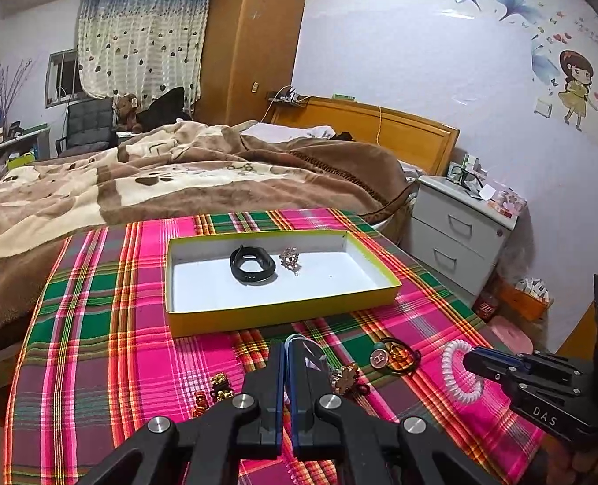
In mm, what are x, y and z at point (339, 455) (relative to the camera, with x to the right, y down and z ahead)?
(12, 59, 58)

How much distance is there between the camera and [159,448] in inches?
1.85

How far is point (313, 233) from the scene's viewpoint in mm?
428

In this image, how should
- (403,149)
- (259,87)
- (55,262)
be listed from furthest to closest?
(259,87) → (403,149) → (55,262)

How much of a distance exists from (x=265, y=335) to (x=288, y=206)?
51.0 centimetres

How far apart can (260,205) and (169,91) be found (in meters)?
2.270

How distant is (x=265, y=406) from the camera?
72mm

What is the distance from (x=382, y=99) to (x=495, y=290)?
125.3 cm

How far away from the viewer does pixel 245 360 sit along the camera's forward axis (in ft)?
0.761

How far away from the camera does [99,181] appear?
714mm

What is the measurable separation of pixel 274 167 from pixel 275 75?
4.523 ft

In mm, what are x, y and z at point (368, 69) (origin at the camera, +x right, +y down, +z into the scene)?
(458, -1155, 1484)

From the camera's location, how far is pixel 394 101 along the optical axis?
1410 mm

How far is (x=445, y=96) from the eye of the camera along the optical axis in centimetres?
116.8

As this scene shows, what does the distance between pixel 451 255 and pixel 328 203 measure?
0.519m

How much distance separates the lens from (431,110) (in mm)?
1254

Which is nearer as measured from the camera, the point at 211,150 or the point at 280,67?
the point at 211,150

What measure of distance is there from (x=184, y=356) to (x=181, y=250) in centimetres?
17.1

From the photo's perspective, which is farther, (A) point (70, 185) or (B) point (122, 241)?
(A) point (70, 185)

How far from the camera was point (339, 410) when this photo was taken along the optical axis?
0.068m

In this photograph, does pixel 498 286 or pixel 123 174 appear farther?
pixel 498 286

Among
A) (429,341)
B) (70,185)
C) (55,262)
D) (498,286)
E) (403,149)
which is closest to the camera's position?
(429,341)

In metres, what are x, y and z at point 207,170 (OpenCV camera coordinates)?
(-0.355, -0.293, 0.999)
